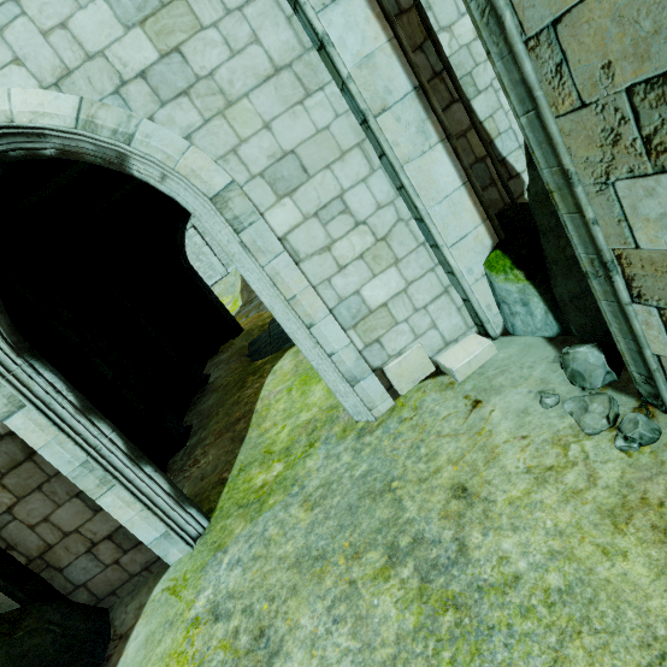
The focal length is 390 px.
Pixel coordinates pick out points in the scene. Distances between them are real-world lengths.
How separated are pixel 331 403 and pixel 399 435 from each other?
6.23ft

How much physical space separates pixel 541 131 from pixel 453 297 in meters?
2.77

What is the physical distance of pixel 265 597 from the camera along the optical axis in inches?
142

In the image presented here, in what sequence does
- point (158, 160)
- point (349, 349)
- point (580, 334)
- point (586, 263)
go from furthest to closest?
point (349, 349) > point (158, 160) > point (580, 334) > point (586, 263)

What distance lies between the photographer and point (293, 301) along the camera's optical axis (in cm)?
440

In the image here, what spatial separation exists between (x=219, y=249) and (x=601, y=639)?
40.4m

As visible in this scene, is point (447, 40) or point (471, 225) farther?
point (447, 40)

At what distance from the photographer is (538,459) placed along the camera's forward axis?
10.0ft

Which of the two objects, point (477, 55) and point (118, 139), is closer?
point (118, 139)

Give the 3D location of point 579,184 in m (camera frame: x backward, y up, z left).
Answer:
(-2.11, 0.83, -1.38)

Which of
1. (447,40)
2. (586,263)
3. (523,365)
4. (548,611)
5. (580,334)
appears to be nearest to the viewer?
(548,611)

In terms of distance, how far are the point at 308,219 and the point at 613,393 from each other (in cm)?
332

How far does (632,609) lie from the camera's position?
202 centimetres

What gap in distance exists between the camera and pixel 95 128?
3648mm

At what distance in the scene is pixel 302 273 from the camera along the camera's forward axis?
4423 millimetres

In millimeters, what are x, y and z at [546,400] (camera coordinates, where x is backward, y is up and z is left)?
(-3368, -582, -1871)

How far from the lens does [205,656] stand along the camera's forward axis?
3.46 metres

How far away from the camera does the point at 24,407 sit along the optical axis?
13.7 ft

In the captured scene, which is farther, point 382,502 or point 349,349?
point 349,349

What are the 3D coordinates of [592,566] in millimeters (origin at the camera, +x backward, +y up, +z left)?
(-2278, -1372, -1535)

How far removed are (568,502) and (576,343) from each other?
1.58m

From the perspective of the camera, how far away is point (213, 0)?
3.63 meters

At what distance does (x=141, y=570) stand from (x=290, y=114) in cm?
572
